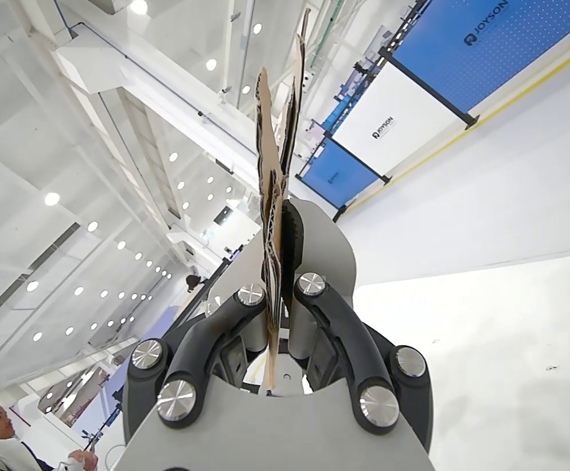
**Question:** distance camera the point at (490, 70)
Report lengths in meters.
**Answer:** It's 2.119 meters away.

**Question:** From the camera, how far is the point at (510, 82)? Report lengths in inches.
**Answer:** Approximately 82.9 inches.

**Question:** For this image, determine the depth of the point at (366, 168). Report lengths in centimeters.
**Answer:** 382.5 centimeters from the camera.

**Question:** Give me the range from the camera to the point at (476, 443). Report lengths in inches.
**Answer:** Estimated at 11.4 inches.

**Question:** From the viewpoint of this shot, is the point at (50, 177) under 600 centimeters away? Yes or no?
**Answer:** Yes.

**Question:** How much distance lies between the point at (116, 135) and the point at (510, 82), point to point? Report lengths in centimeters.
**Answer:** That's roughly 467.2 centimeters.

